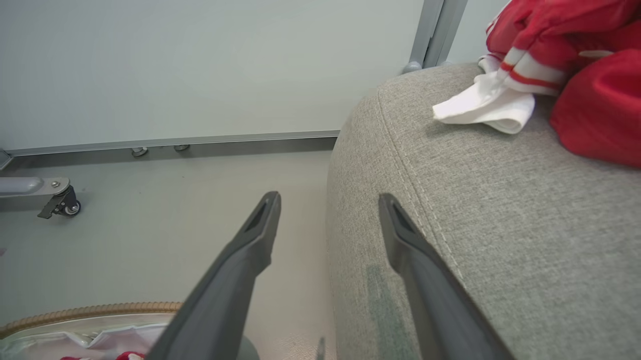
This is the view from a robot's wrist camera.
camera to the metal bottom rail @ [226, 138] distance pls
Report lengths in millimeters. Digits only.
584
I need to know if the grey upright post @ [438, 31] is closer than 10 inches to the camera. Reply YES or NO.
NO
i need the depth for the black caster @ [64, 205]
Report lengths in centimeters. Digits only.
48.4
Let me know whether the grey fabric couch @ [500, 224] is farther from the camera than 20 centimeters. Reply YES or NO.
NO
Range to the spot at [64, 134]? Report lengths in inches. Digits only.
20.8
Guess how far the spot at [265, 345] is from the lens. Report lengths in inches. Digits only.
14.2
